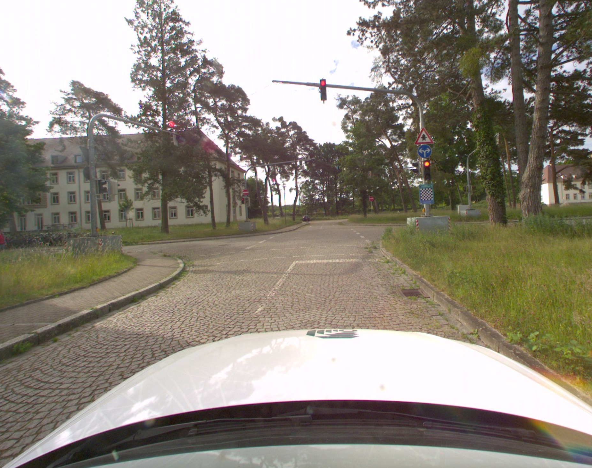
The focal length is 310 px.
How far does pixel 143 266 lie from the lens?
11.9 meters

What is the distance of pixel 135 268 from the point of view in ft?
37.4

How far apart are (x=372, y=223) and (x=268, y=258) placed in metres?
28.0

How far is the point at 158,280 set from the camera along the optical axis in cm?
869

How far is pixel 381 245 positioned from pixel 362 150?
34.0 m

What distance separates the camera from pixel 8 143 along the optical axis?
27673 millimetres

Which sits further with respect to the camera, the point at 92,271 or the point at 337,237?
the point at 337,237

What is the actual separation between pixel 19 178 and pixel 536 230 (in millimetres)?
35913

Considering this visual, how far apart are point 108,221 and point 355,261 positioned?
58.8 m

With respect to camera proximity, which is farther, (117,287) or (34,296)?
(117,287)

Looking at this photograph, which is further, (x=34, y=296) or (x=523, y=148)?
(x=523, y=148)

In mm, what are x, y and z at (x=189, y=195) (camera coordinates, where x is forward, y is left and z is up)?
(25998, 8464, 3099)

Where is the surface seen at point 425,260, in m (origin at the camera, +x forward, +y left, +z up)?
(7.72, -3.36, -0.66)

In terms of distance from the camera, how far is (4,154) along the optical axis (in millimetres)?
26899

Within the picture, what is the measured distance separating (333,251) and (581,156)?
121 feet

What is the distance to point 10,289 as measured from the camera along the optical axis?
712 centimetres

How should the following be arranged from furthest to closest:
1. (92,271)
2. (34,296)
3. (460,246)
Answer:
(92,271), (460,246), (34,296)

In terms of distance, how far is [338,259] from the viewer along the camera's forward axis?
10.2m

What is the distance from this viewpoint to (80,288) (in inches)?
310

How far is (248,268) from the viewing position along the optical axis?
974 cm

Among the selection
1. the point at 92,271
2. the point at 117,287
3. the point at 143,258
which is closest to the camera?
the point at 117,287

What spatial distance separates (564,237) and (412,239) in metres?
4.40

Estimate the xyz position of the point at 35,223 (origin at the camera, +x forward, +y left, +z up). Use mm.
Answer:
(59350, 44999, 2088)
